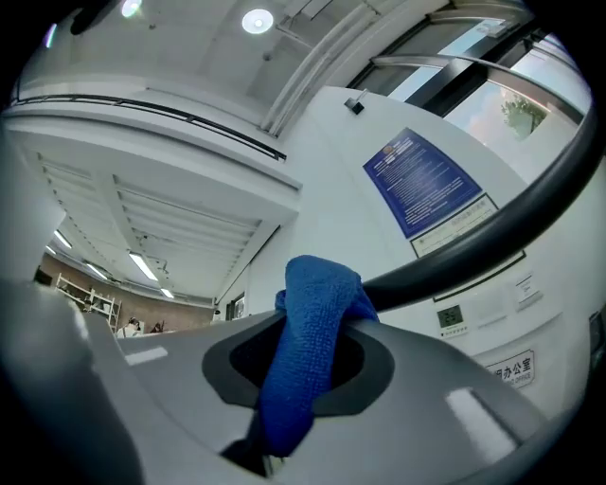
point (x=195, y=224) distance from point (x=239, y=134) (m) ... 1.3
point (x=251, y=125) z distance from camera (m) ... 2.3
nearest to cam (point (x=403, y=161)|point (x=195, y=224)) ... point (x=403, y=161)
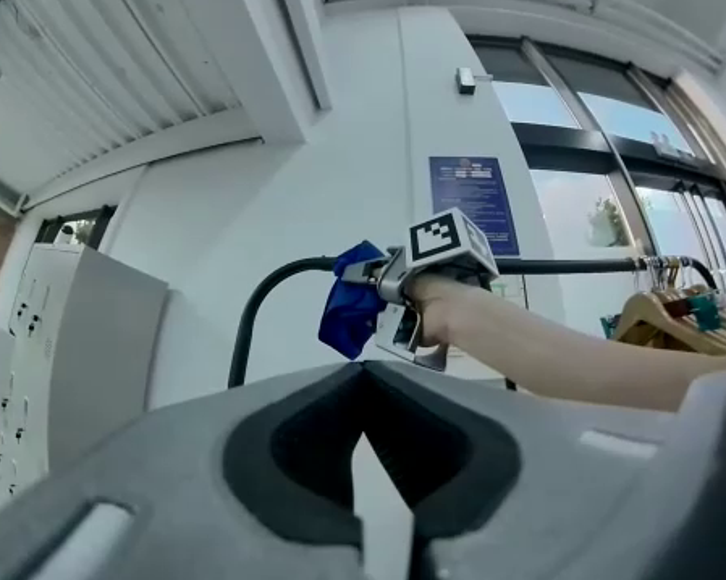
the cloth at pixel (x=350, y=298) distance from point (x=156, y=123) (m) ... 2.0
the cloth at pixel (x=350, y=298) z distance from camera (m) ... 0.3
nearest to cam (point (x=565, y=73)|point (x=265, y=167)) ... point (x=265, y=167)
